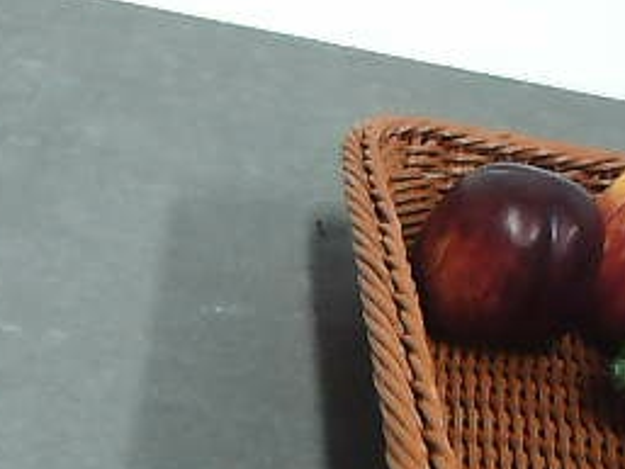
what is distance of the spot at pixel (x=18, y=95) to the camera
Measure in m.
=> 0.539 metres
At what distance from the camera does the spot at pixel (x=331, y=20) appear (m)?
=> 0.728 metres
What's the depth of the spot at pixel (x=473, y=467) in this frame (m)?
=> 0.339 metres
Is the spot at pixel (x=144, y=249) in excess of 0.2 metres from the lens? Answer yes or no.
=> Yes
